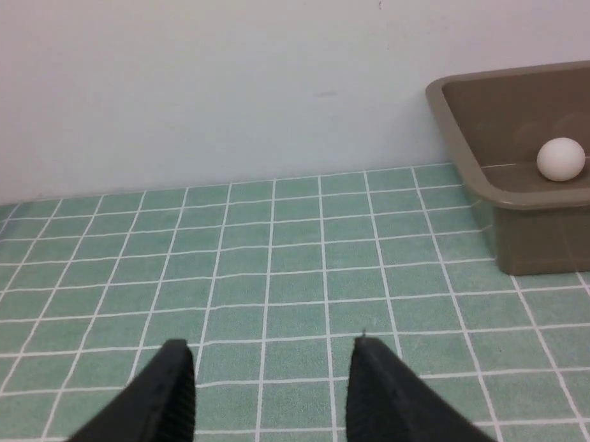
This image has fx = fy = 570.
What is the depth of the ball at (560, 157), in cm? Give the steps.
Physical size: about 3.9 cm
Edges: (560, 137), (560, 181)
Apparent size = 181 - 137 = 44 px
Distance = focal length * physical size / apparent size = 570 * 3.9 / 44 = 50.5 cm
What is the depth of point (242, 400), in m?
0.384
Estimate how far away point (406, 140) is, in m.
0.595
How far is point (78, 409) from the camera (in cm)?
39.5
